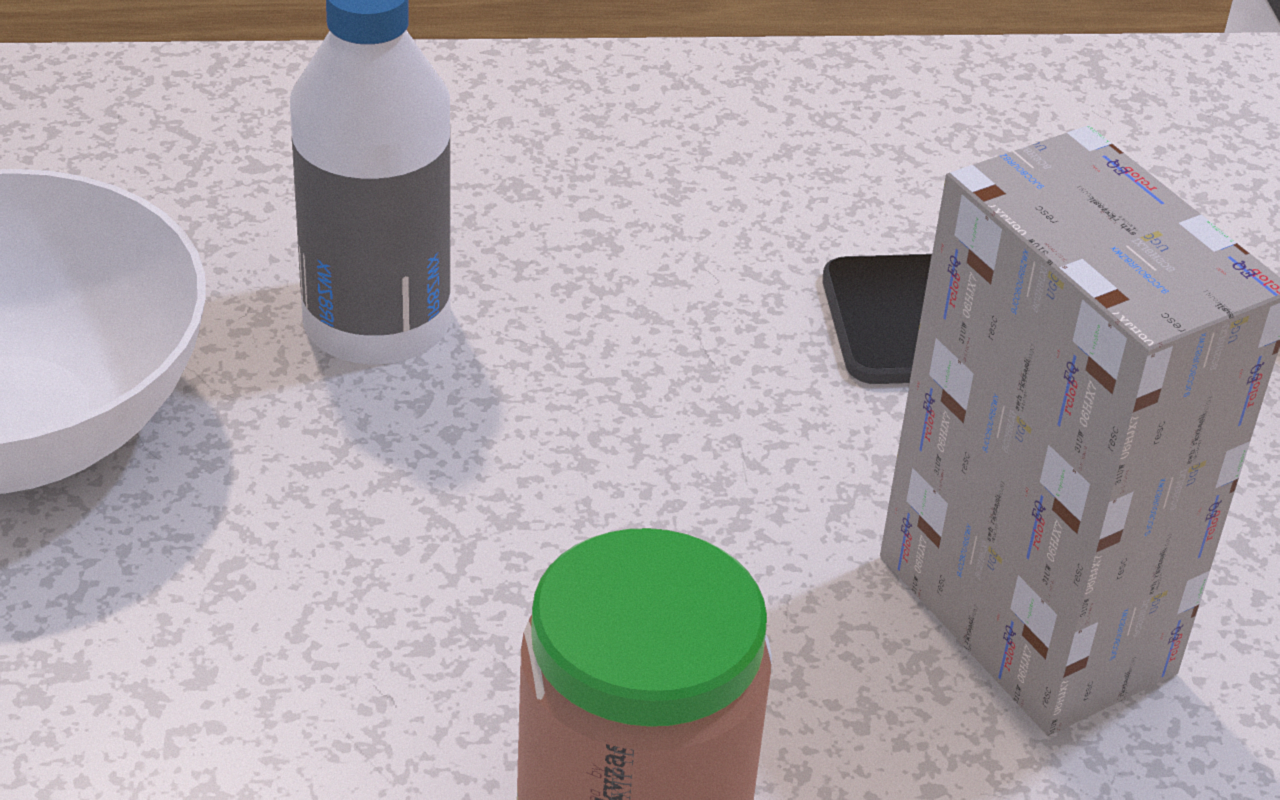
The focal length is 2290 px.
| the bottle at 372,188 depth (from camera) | 85.8 cm |
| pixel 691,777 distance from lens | 66.3 cm |
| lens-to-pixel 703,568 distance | 67.8 cm |
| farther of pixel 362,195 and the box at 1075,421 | Pixel 362,195 |
